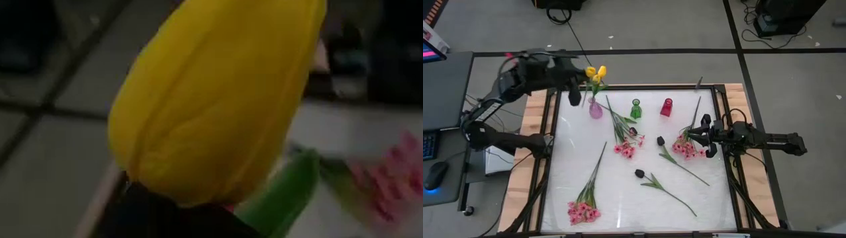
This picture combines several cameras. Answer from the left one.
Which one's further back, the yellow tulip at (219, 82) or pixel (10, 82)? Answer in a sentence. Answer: Of the yellow tulip at (219, 82) and pixel (10, 82), the one farther from the camera is pixel (10, 82).
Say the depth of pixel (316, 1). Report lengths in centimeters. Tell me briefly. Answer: Along the camera's viewing axis, pixel (316, 1) is 9.7 centimeters out.
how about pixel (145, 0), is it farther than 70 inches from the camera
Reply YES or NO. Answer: YES
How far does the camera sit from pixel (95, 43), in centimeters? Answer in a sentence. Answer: Relative to the camera, pixel (95, 43) sits at a depth of 264.0 centimeters.
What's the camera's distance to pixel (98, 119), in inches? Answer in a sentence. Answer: Relative to the camera, pixel (98, 119) sits at a depth of 83.4 inches.
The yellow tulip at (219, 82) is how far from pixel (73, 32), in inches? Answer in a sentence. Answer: As the crow flies, pixel (73, 32) to the yellow tulip at (219, 82) is 113.1 inches.
